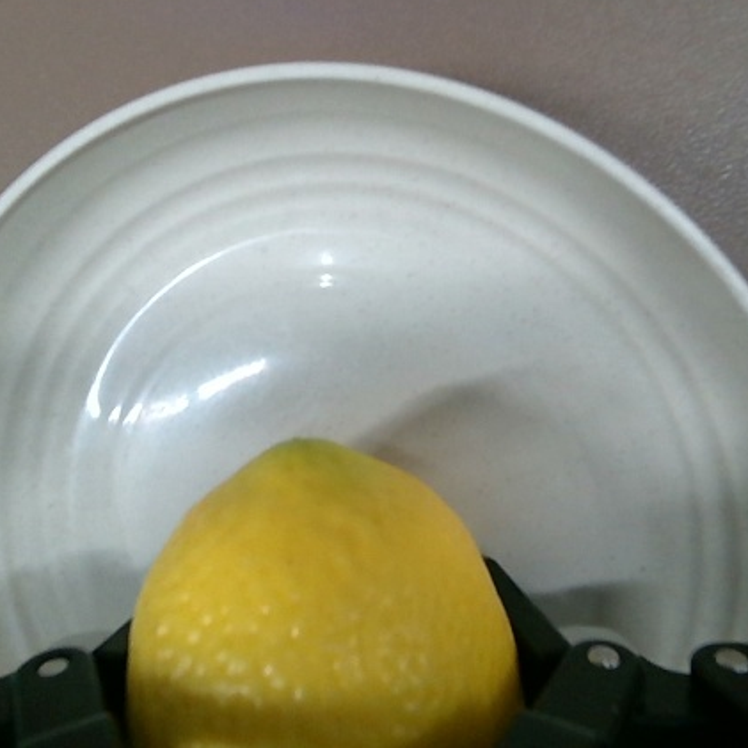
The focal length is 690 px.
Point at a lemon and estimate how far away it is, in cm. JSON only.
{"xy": [317, 610], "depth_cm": 10.1}
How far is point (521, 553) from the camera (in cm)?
13.9
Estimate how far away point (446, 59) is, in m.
0.138
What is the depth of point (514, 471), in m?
0.138
